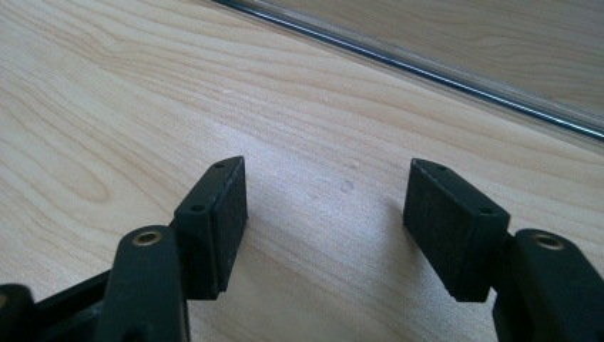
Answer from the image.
[request] What's the camera's distance to point (120, 91)? (Unit: mm)
[reply] 135
[request] What's the camera's distance to point (305, 77)? (Unit: mm)
[reply] 139
[request] What's the camera's distance to point (597, 178)? (Unit: mm)
[reply] 114
[request] What's the camera's distance to point (305, 134)? (Unit: mm)
[reply] 124
